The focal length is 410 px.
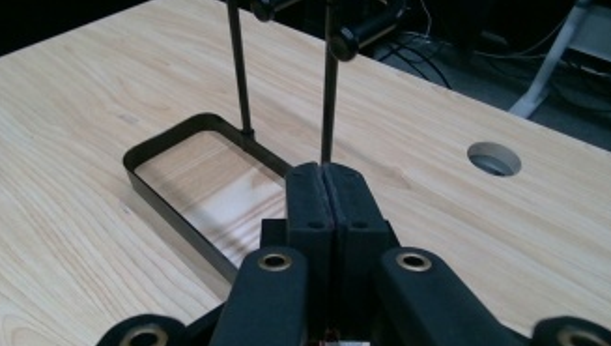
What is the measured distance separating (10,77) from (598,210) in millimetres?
630

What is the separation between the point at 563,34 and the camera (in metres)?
1.380

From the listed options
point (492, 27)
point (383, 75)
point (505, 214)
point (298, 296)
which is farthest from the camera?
point (492, 27)

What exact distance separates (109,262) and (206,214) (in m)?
0.080

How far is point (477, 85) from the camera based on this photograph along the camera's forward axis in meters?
1.680

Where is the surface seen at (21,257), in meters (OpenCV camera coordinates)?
(-0.216, 0.064, 0.295)

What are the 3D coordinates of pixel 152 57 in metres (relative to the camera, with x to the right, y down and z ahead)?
(-0.196, -0.147, 0.511)

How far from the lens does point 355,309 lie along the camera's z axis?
0.083m

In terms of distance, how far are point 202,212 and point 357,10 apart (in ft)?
4.910

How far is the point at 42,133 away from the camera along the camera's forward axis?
0.398m

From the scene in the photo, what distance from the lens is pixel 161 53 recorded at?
20.45 inches

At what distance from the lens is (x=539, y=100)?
5.083ft

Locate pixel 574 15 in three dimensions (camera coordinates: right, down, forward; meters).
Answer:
(0.859, -0.502, 1.345)

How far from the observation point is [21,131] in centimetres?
40.0

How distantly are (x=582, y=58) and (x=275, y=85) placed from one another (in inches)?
70.48

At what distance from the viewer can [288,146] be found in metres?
0.398

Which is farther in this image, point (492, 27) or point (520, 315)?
point (492, 27)

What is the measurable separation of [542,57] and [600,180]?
156.3 centimetres

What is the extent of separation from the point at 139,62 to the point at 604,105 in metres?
1.767

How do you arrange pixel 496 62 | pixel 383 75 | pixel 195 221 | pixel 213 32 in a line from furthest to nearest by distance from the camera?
pixel 496 62 → pixel 213 32 → pixel 383 75 → pixel 195 221

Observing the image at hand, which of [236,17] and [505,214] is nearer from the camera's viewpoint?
[236,17]

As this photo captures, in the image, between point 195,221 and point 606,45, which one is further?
point 606,45

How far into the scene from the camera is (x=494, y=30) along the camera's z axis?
195.1cm
